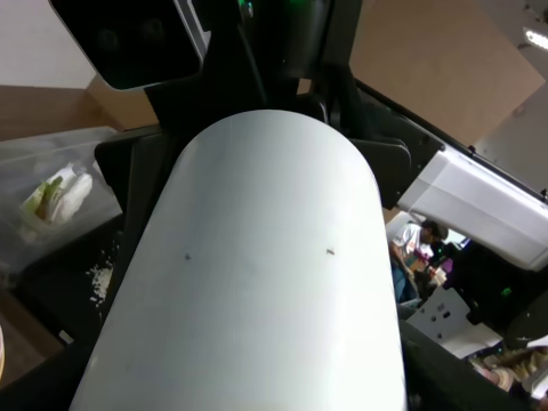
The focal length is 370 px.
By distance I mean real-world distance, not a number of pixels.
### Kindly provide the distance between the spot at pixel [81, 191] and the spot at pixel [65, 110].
31.7 cm

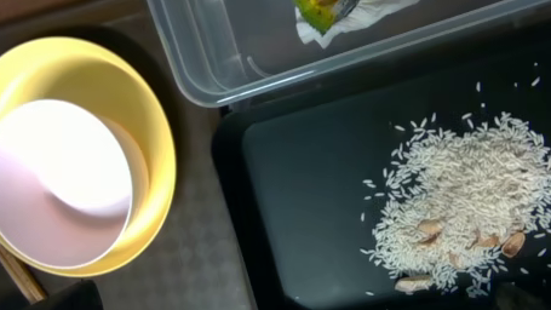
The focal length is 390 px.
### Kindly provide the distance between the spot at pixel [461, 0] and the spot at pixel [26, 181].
34.9 cm

